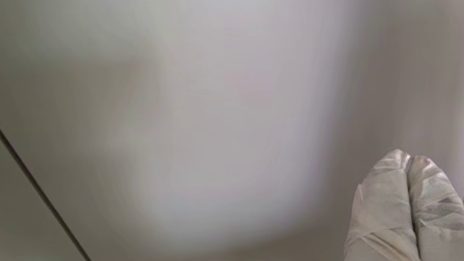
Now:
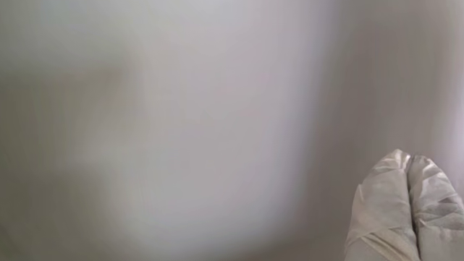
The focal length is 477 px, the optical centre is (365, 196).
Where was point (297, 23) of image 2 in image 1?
[332, 10]
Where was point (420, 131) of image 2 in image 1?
[447, 123]
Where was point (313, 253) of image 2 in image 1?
[335, 239]
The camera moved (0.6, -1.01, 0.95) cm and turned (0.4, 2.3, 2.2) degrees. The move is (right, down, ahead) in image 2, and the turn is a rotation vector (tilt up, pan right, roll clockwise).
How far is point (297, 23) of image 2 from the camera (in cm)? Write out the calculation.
Match in image 1: (332, 10)
Lens distortion: small
Without the rotation = (332, 10) rotated by (-0.4, -2.3, -2.2) degrees = (306, 15)
Parallax in x = 306 − 297 = 9 px, too small to triangulate
Depth ≈ 38.3 cm
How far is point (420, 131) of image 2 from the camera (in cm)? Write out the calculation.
Match in image 1: (447, 123)
Lens distortion: small
Without the rotation = (447, 123) rotated by (-0.4, -2.3, -2.2) degrees = (425, 124)
Parallax in y = 124 − 131 = -7 px, too small to triangulate
Depth ≈ 54.5 cm
